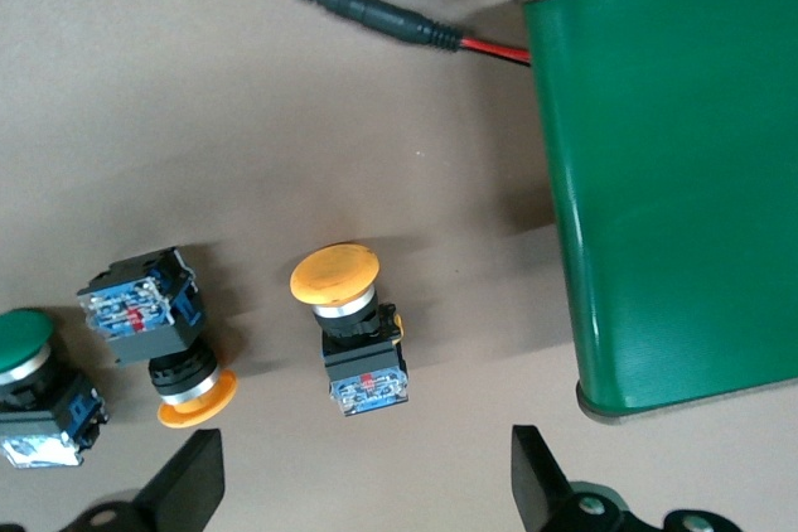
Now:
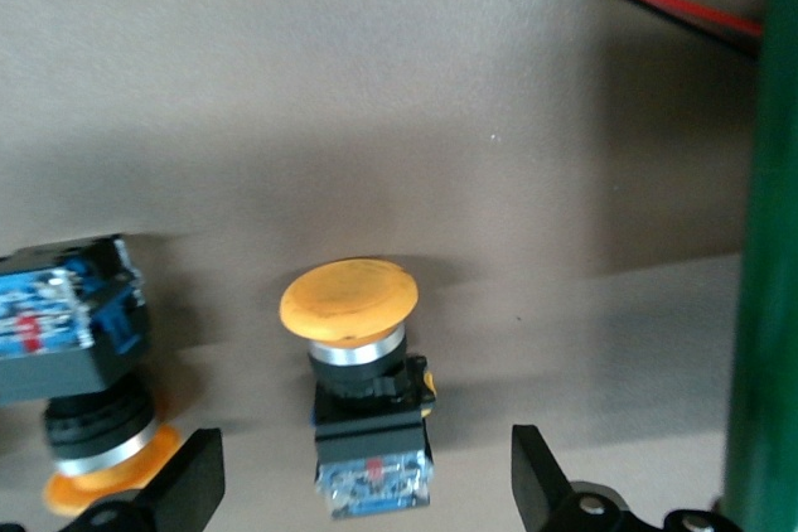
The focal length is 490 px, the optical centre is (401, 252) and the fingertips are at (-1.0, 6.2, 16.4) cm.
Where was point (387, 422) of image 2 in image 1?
[370, 350]
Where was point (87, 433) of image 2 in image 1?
[179, 377]
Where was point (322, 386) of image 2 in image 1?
[325, 331]
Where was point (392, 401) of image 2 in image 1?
[371, 336]
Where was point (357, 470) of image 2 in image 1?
[356, 383]
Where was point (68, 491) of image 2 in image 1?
[172, 414]
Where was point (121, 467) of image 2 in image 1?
[203, 397]
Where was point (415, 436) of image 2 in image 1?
[391, 357]
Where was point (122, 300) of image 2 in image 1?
[186, 290]
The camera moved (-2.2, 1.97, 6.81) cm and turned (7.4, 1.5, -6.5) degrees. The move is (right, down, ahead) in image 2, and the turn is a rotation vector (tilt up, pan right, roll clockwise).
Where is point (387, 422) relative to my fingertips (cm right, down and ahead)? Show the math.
Same point in image 1: (370, 350)
Lens distortion: small
Without the rotation = (370, 350) rotated by (-7.4, -1.5, 6.5) degrees = (341, 413)
Parallax in x = 341 - 387 = -46 px
Pixels from centre = 341 - 401 = -60 px
Depth = (focal length * move right - pixels from centre * move ahead) / parallax = (490 * (-2.2) - (-60) * 6.81) / (-46) = (-1078 - (-408.6)) / (-46) = -669.4 / (-46) = 14.6 cm
Right of the camera = (x - centre x) * depth / focal length = (387 - 401) * 14.6 / 490 = -0.4 cm
Down from the camera = (y - centre y) * depth / focal length = (422 - 252) * 14.6 / 490 = 5.1 cm
Offset = (right, down, depth) - fingertips = (-0.4, 5.1, 14.6) - (-1.0, 6.2, 16.4) = (0.6, -1.1, -1.8) cm
Between the fingers? maybe
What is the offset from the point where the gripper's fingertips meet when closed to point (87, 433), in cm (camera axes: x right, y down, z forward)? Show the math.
Same point in image 1: (179, 377)
Lens distortion: small
Without the rotation = (179, 377) rotated by (-7.4, -1.5, 6.5) degrees = (137, 420)
Parallax in x = 137 - 87 = 50 px
Pixels from centre = 137 - 401 = -264 px
Depth = (focal length * move right - pixels from centre * move ahead) / parallax = (490 * (-2.2) - (-264) * 6.81) / 50 = (-1078 - (-1797.84)) / 50 = 719.84 / 50 = 14.4 cm
Right of the camera = (x - centre x) * depth / focal length = (87 - 401) * 14.4 / 490 = -9.2 cm
Down from the camera = (y - centre y) * depth / focal length = (433 - 252) * 14.4 / 490 = 5.3 cm
Offset = (right, down, depth) - fingertips = (-9.2, 5.3, 14.4) - (-1.0, 6.2, 16.4) = (-8.2, -0.9, -2.0) cm
Between the fingers? no
